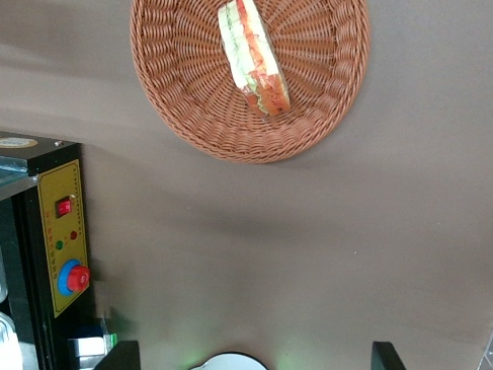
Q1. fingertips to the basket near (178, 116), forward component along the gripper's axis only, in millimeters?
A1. The basket near (178, 116): 392 mm.

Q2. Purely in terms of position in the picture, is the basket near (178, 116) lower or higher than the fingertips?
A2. The basket near (178, 116) is higher in the picture.

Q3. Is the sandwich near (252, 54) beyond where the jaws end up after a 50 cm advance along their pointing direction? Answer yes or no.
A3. No.

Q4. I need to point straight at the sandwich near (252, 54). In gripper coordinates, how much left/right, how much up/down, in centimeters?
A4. Move 2.5 cm to the left and 18.8 cm up.

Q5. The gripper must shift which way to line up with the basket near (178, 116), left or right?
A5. Hmm, left.

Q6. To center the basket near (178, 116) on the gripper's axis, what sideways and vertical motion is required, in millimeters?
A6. Aligning the claw with the basket near (178, 116) in gripper coordinates takes 133 mm to the left and 131 mm up.

